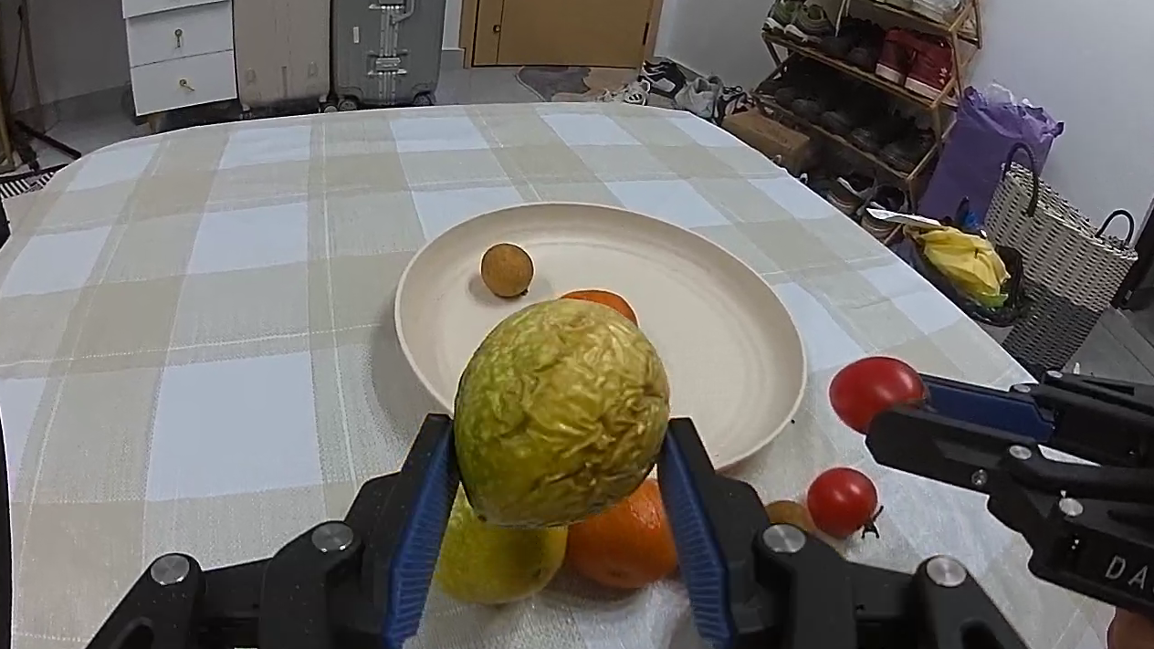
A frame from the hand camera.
In this image, the depth of the wrinkled yellow-green fruit at pixel (564, 389) is roughly 0.109 meters.
A gripper closing on the wrinkled yellow-green fruit at pixel (564, 389) needs an opening of about 0.045 meters.
The cream plate lies at roughly 0.339 meters from the camera.
